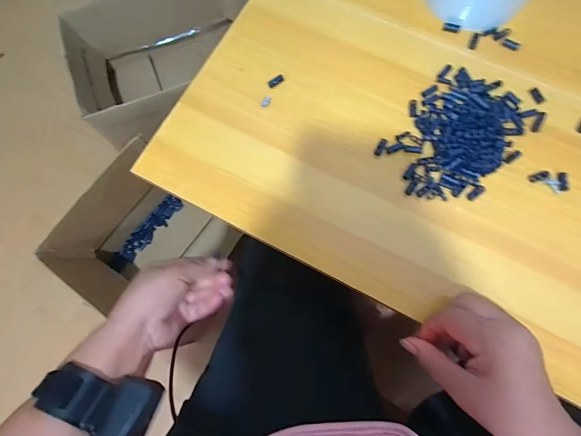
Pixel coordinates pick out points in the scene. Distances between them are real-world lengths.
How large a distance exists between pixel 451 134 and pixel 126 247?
0.749m

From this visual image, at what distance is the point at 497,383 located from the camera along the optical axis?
25.8 centimetres

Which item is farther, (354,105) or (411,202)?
(354,105)

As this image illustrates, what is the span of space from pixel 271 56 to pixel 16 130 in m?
1.010

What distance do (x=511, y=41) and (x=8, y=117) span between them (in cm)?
124.9

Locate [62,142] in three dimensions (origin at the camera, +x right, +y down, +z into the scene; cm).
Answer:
(-70.7, -23.4, 109.9)

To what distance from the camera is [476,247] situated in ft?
1.134

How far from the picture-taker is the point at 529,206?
1.163 feet

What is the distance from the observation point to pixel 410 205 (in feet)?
1.178

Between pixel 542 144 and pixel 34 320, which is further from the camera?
pixel 34 320

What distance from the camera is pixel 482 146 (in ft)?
1.176

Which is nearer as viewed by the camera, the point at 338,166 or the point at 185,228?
the point at 338,166

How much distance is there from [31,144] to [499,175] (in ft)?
4.022

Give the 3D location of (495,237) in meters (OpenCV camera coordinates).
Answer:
(0.201, 0.019, 0.348)

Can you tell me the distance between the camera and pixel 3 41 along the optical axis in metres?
1.010

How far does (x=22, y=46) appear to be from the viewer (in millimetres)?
1012

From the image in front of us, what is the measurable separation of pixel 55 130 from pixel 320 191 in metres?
1.062

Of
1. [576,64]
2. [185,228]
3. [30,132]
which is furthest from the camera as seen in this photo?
[30,132]

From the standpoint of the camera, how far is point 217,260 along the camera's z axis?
0.409 meters

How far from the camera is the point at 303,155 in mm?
375

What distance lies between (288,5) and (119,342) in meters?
0.421

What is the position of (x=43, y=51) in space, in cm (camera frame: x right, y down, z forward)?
(-70.5, -47.5, 101.6)

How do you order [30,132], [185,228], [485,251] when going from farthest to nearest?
[30,132] → [185,228] → [485,251]
